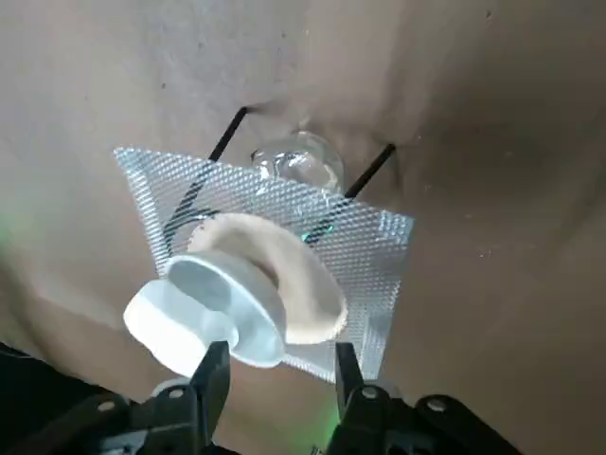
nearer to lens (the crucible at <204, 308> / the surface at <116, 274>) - The crucible at <204, 308>.
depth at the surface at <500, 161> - 22.9 centimetres.
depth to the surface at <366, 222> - 14.0 centimetres.
